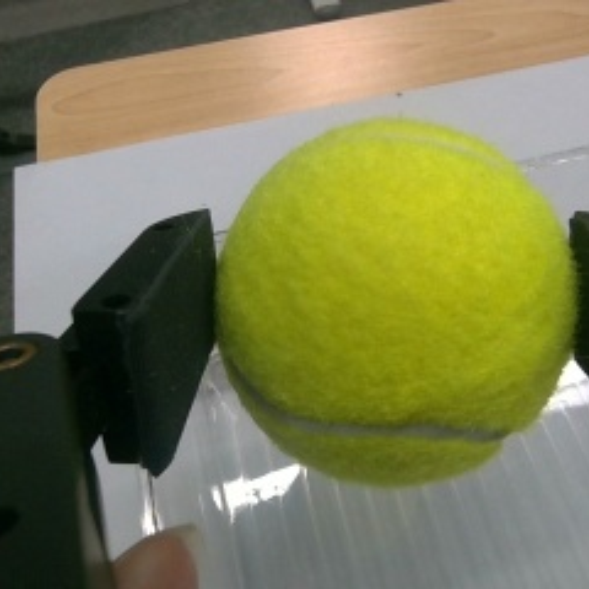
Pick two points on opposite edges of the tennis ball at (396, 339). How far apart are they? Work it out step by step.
Real size ≈ 5.4 cm
Edge pixels: (396, 121), (396, 484)
Size in the image = 484 - 121 = 363 px
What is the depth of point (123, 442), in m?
0.08
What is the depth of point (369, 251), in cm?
6.6
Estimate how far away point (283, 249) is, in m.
0.07
